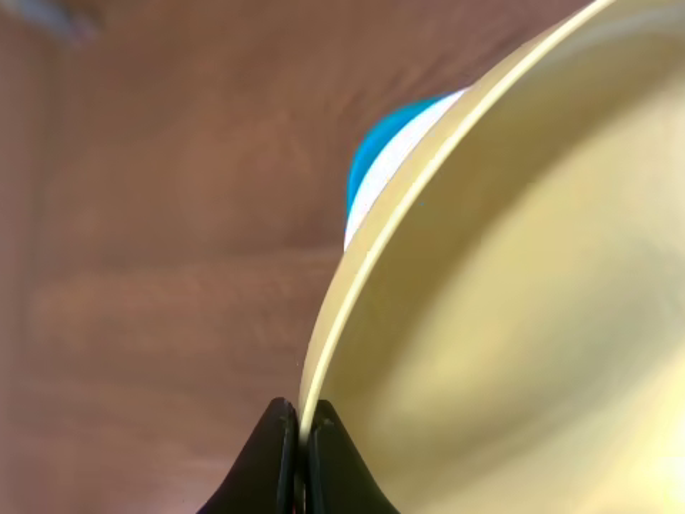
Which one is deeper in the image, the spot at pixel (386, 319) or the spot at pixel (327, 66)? spot at pixel (327, 66)
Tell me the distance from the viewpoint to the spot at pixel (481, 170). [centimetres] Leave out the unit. 11
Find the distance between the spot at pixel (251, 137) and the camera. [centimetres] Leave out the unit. 41
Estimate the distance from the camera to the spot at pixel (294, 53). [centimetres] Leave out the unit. 40
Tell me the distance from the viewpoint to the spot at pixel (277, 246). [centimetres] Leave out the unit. 37
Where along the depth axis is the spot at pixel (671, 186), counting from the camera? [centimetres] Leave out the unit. 13
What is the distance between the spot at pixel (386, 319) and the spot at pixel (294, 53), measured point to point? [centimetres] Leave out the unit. 35
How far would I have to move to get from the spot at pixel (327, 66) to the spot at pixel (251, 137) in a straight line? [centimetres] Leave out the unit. 9
